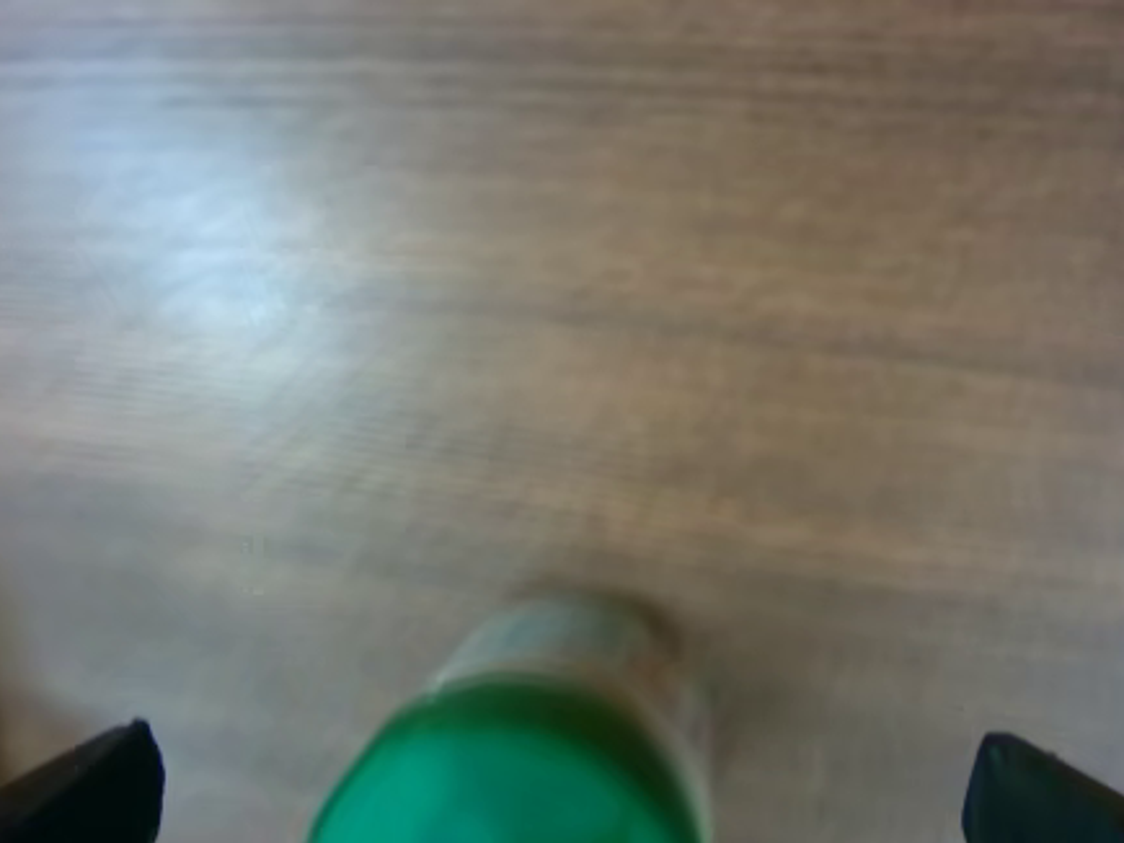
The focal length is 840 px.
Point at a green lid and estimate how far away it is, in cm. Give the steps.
Location: (505, 818)
Edges: (324, 806), (686, 806)
Span in pixels = 686 - 324 = 362 px
Physical span ~ 5.7 cm
Distance from the camera = focal length * physical span / span in pixels = 840 * 5.7 / 362 = 13.2 cm
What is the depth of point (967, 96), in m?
0.183
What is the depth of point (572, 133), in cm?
19.9
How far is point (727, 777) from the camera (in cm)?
20.6
